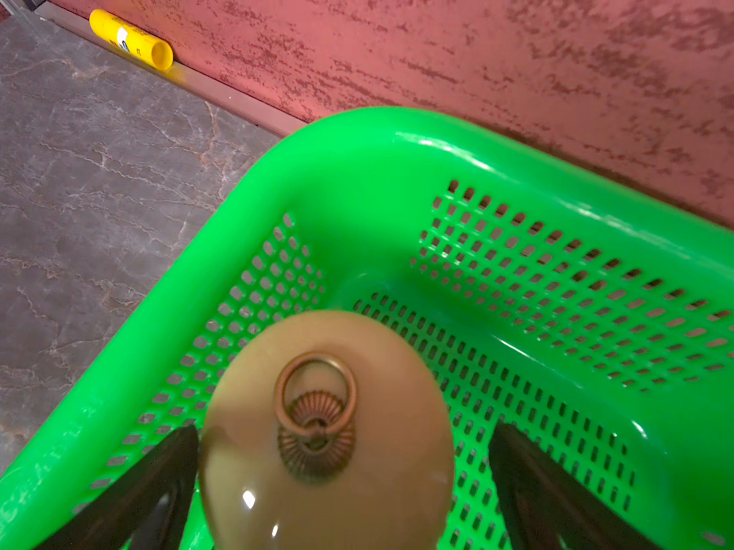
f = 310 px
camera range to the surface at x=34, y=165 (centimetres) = 24.0
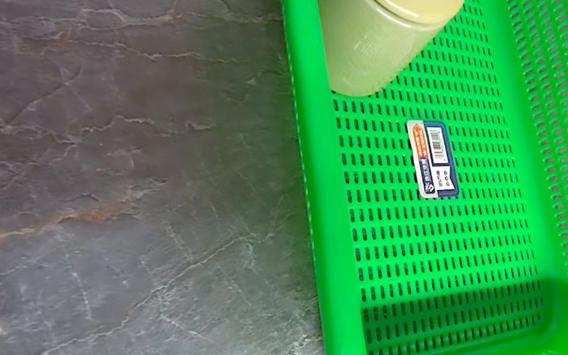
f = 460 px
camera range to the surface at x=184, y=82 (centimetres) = 29.2
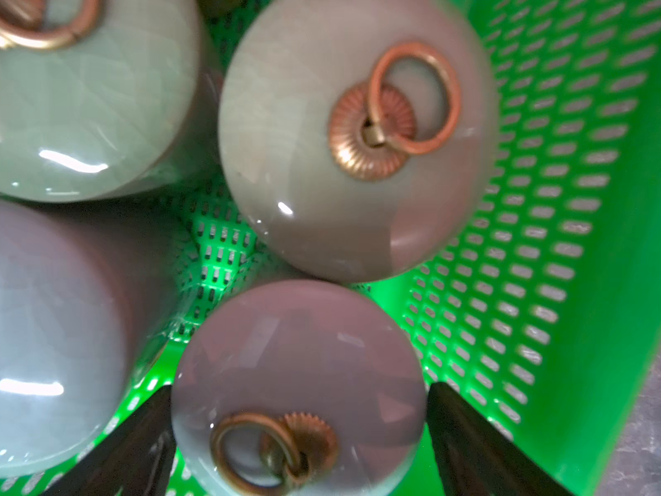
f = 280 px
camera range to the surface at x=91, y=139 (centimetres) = 6.7
